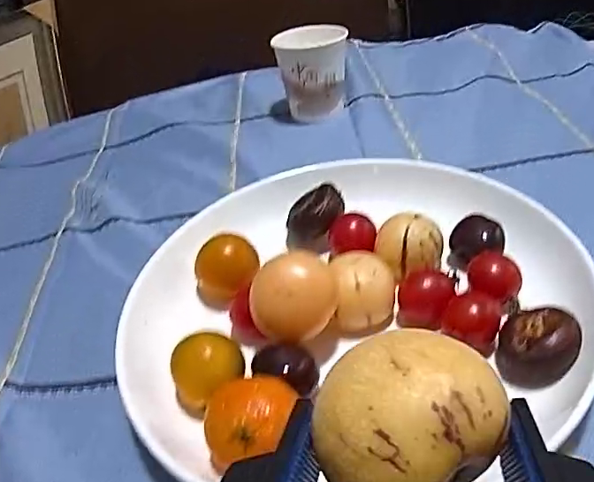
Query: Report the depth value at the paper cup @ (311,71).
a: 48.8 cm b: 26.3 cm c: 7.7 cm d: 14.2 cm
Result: a
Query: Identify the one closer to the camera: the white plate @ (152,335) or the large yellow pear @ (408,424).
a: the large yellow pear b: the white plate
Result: a
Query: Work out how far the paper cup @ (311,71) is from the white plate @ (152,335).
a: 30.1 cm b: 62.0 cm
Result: a
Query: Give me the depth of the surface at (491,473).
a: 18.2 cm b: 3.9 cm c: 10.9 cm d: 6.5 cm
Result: a
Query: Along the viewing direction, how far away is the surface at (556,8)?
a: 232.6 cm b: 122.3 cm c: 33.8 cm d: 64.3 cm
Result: b
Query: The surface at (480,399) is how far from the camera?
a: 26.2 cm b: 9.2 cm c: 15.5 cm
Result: b
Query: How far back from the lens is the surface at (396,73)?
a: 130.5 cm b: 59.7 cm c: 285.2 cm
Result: b
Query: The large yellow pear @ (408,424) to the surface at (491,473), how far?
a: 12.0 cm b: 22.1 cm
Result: a
